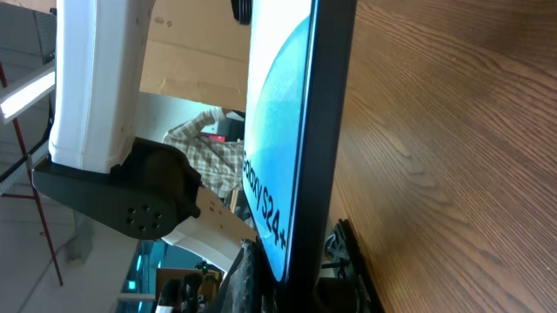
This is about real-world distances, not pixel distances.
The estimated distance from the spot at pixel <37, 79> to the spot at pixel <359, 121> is 3172 mm.
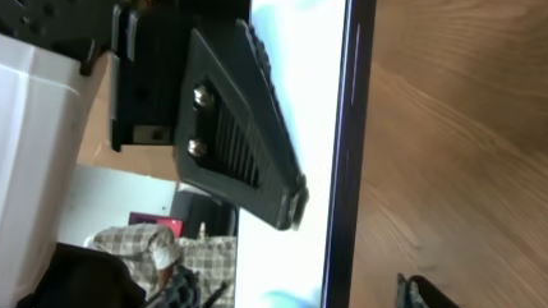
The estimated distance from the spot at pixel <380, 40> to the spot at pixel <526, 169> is 413 mm.
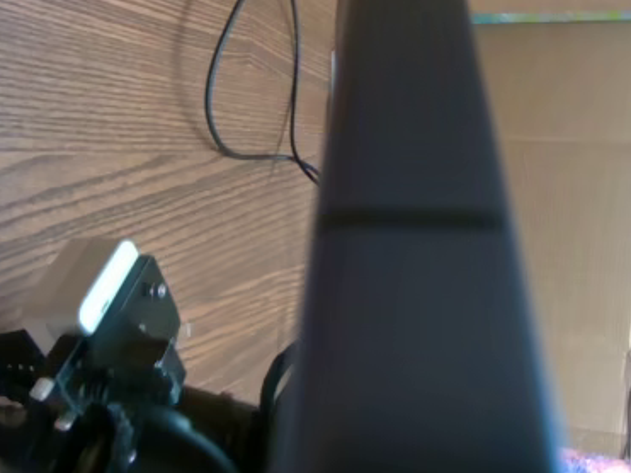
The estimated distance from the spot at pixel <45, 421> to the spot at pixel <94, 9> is 240 mm.
